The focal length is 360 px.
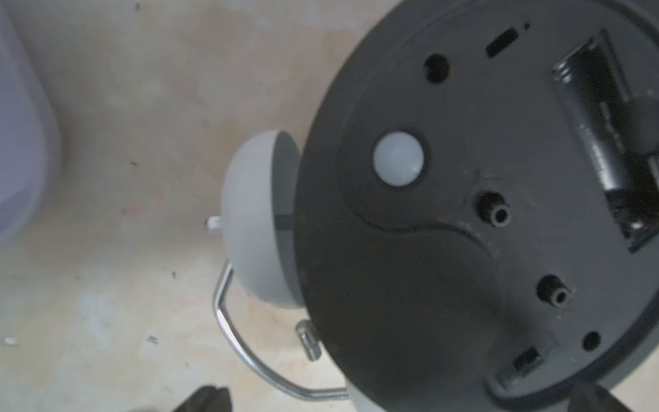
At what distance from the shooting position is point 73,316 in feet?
0.473

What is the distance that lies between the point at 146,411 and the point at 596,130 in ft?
0.584

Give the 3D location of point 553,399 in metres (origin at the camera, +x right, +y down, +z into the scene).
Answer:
(0.062, 0.050, 0.094)

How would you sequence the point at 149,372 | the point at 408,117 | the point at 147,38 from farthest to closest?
the point at 149,372, the point at 147,38, the point at 408,117

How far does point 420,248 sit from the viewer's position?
81 mm

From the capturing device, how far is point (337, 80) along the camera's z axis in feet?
0.240

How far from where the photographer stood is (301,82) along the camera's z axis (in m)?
0.123

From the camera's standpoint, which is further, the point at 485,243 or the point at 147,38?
the point at 147,38

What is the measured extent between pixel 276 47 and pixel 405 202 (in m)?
0.071

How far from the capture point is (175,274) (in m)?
0.141

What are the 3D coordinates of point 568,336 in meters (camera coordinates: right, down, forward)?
(0.064, 0.033, 0.090)

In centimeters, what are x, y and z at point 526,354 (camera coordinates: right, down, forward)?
(5.2, 3.6, 9.1)

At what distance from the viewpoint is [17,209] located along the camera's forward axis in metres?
0.126

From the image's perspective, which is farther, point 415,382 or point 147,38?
point 147,38

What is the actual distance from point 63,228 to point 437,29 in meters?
0.131

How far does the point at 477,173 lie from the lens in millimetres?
79

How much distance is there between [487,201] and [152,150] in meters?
0.106

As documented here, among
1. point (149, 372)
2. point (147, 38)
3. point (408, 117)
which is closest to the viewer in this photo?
point (408, 117)

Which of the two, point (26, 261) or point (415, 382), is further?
point (26, 261)

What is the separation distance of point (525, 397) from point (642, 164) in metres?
0.065

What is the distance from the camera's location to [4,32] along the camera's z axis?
0.378ft

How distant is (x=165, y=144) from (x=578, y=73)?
122 millimetres

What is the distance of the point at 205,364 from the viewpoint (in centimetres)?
15.2
